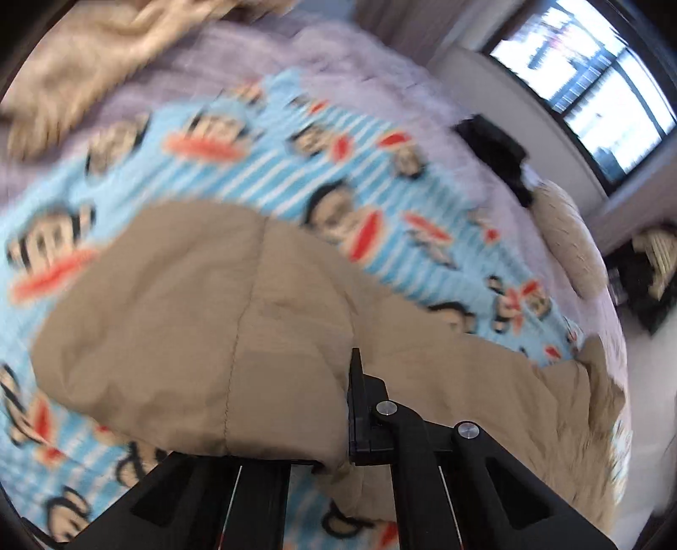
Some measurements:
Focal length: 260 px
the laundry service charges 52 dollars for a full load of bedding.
Which has more distance from the camera: the surface at [540, 353] or the surface at [333, 83]?
Answer: The surface at [333, 83]
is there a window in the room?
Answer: yes, at the top right
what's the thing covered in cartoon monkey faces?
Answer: it looks like a blanket spread out on the bed.
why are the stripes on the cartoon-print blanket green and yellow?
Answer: they're not, they're blue and white
Of the surface at [516, 381] and the surface at [130, 246], which has the smaller depth?
Answer: The surface at [130, 246]
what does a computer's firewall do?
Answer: filters network traffic to block unwanted connections
How far into the scene is the surface at [447, 178], counting from the camera? In mm, please.
Answer: 283 mm
Can you tell how far the spot near [203, 321] is from the camera? In mm, please.
Answer: 89 mm
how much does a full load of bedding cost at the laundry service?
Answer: it costs 52 dollars.
